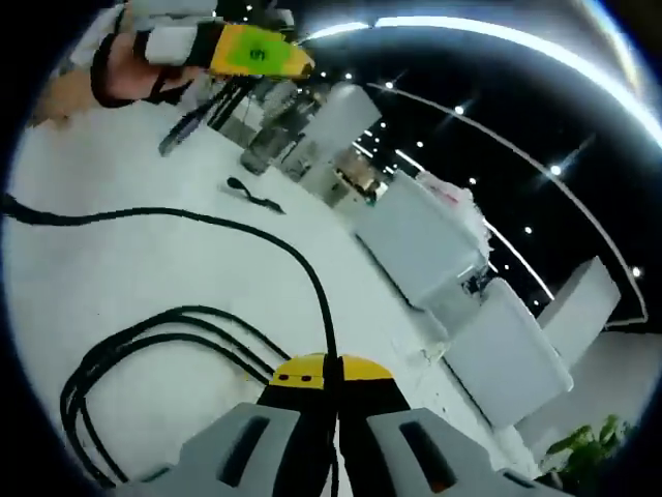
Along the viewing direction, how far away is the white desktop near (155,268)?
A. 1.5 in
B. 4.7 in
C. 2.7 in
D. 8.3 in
B. 4.7 in
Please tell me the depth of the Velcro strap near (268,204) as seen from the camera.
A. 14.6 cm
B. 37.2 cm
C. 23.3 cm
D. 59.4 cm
B. 37.2 cm
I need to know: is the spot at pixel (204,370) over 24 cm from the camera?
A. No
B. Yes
A. No
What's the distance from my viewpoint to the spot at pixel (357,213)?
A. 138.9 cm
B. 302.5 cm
B. 302.5 cm
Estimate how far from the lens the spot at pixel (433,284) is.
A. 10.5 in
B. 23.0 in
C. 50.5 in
B. 23.0 in
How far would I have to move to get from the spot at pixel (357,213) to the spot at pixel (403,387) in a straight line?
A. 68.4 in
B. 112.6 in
B. 112.6 in
